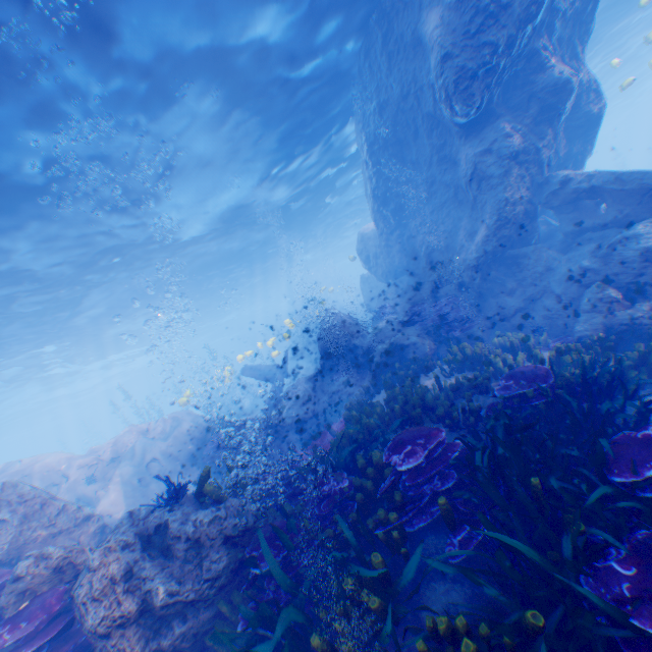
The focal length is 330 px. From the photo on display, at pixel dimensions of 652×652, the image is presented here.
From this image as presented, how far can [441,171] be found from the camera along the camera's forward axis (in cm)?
1248

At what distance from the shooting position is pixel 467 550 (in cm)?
360

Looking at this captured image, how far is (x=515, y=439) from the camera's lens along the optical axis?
4859mm

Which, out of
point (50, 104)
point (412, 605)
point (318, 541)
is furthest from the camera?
point (50, 104)

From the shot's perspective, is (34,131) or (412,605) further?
(34,131)

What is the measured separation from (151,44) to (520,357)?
12.0m

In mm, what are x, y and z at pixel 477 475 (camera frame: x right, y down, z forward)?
(2007, 1980, 4324)

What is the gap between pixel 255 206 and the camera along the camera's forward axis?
19750mm

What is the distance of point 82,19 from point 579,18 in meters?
13.6

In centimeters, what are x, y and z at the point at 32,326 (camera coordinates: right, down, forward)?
(-1833, 3, 2033)

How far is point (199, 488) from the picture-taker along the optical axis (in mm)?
5543

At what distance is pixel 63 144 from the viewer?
31.1 ft

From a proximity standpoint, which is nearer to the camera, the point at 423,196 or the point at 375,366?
the point at 375,366

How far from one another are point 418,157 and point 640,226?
7640 millimetres

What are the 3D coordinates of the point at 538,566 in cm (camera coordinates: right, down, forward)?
(219, 249, 336)

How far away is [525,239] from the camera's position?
11281mm

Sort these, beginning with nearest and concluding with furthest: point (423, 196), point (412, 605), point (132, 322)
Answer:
point (412, 605)
point (423, 196)
point (132, 322)

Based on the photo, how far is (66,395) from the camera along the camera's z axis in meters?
51.0

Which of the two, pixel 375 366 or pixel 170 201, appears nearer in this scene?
pixel 375 366

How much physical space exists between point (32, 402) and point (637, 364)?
5862 centimetres

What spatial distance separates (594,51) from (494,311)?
2560 centimetres

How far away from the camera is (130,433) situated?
16.5m

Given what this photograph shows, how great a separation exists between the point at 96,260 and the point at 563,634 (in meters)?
20.4
